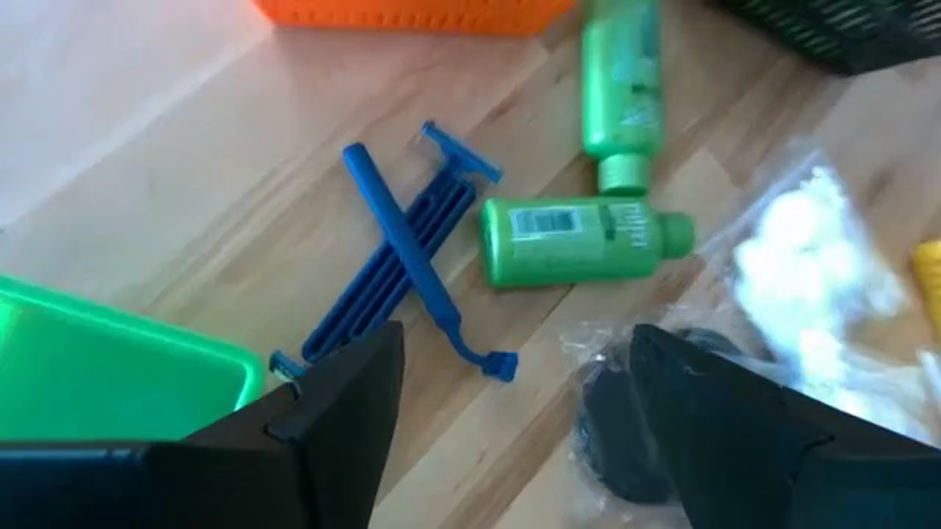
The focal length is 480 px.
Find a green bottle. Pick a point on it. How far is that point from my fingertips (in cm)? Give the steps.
Where the fingertips would meet: pixel (517, 351), depth ≈ 11.0 cm
Green bottle: pixel (563, 240), depth ≈ 19.9 cm
Ahead = object depth - fingertip depth = 19.9 - 11.0 = 8.9 cm
Right of the fingertips ≈ 2.7 cm
Down from the fingertips ≈ -3.1 cm
Total distance = sqrt(ahead^2 + right^2 + down^2) = sqrt(8.9^2 + 2.7^2 + (-3.1)^2) = 9.8 cm
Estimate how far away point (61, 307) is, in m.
0.127
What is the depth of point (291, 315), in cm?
19.4
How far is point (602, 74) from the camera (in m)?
0.219
